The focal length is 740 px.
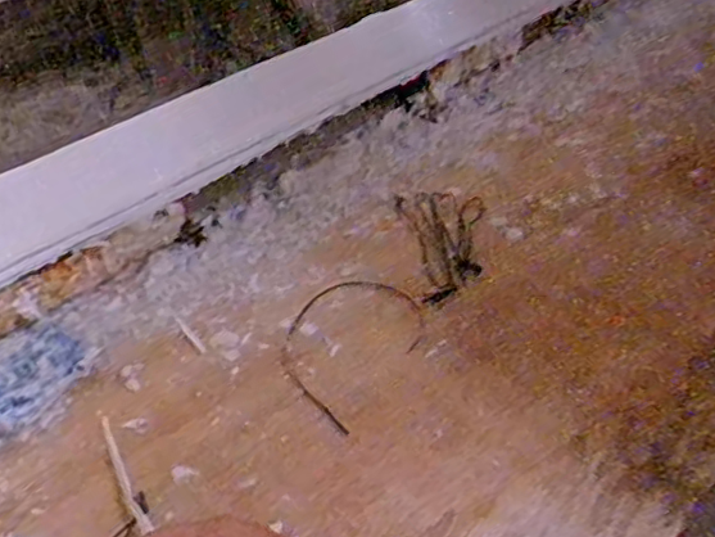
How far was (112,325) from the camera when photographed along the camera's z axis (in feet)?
1.915

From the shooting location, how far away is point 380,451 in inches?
20.26

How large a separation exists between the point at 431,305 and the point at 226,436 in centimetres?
21.1

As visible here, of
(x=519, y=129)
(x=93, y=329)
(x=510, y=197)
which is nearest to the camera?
(x=93, y=329)

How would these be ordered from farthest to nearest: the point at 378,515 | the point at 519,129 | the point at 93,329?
the point at 519,129
the point at 93,329
the point at 378,515

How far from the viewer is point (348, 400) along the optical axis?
0.544m

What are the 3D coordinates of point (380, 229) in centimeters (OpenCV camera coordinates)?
(2.2, -3.7, 69.0)

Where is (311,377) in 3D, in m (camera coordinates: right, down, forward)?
(-0.035, 0.082, 0.557)

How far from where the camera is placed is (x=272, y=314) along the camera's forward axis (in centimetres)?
60.1

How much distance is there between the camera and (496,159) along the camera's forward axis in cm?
78.0

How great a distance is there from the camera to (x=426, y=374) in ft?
1.879

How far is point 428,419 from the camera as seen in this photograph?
1.771 ft

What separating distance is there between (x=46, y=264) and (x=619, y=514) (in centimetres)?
44.9

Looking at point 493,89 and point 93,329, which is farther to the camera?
point 493,89

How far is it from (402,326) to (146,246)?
0.225 meters

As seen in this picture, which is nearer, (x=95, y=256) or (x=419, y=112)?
(x=95, y=256)

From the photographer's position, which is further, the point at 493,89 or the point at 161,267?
the point at 493,89

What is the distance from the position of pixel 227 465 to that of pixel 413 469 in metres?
0.126

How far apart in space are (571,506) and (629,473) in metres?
0.051

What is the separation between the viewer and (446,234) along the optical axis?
0.688 m

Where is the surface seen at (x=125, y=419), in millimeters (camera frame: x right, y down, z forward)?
(-164, 107, 522)

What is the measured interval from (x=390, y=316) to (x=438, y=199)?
0.528ft

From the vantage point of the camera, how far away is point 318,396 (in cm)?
54.4
